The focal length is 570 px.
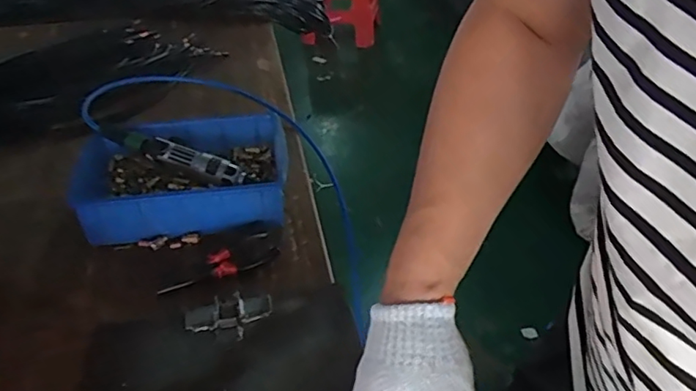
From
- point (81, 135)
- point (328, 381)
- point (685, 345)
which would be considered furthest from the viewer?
point (81, 135)

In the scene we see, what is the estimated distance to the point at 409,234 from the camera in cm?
40.0

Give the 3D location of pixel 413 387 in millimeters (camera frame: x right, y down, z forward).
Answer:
(40, 118, 350)

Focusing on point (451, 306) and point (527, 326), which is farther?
point (527, 326)

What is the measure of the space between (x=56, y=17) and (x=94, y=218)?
0.729 metres

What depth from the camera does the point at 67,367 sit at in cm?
62.8

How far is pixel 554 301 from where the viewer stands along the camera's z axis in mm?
1615

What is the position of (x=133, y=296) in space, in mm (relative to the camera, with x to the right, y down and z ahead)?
(-262, 123, 698)

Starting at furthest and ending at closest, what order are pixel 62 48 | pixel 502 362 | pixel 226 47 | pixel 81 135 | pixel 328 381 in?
1. pixel 502 362
2. pixel 226 47
3. pixel 62 48
4. pixel 81 135
5. pixel 328 381

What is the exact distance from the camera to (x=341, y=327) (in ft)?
2.172

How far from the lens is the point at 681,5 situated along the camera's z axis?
198 millimetres

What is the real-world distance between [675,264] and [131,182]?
77.8cm

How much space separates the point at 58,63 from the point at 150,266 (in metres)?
0.604

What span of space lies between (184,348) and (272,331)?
0.324ft

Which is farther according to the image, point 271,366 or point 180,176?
point 180,176

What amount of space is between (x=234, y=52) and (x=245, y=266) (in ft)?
2.268

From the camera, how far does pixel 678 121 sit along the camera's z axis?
0.694 feet

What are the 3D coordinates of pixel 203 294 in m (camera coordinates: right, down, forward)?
(-0.180, 0.123, 0.708)

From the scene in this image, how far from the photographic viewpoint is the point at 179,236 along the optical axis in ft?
2.575

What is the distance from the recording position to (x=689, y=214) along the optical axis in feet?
0.718

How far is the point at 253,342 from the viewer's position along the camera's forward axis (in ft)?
2.114

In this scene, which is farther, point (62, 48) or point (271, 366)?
point (62, 48)

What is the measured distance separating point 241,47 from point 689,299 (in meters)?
1.235
